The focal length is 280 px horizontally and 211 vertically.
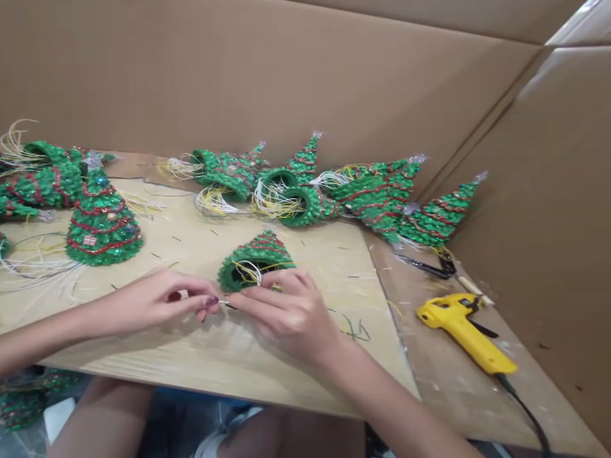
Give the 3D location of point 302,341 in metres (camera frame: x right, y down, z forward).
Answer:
(-0.005, 0.127, 0.260)

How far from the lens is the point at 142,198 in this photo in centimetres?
47.8

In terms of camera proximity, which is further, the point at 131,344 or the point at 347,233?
the point at 347,233

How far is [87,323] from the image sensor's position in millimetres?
199

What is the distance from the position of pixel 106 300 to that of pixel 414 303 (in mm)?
425

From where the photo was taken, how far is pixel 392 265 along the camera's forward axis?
0.553 metres

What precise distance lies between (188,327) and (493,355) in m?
0.363

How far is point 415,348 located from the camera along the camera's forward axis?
0.415 metres

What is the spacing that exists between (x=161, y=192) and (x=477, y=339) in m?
0.568

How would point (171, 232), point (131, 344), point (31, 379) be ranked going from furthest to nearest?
point (31, 379)
point (171, 232)
point (131, 344)

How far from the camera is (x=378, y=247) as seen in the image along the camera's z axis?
1.959 ft

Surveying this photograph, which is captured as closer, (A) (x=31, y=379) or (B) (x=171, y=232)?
(B) (x=171, y=232)

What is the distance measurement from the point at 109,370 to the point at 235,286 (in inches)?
6.69

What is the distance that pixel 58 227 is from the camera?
0.357m

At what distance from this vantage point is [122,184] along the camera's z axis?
19.85 inches

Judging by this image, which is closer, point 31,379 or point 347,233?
point 347,233

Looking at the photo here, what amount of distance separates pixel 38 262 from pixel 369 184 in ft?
1.878

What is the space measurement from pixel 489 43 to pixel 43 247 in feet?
2.874

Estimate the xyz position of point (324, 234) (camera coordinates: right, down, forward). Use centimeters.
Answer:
(3.3, 1.1, 58.0)

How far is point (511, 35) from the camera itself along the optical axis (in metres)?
0.564

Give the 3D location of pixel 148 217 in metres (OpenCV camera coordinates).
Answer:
(-0.273, -0.026, 0.446)

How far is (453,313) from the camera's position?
1.482 feet

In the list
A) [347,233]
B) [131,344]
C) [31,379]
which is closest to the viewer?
[131,344]
